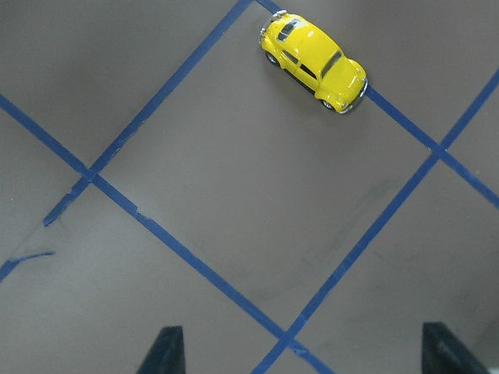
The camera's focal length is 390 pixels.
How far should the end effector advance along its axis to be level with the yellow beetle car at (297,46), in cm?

21.0 centimeters

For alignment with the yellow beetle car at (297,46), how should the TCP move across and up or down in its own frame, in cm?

right: 1.0 centimeters, then up: 16.6 centimeters

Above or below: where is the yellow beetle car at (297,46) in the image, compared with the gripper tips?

above

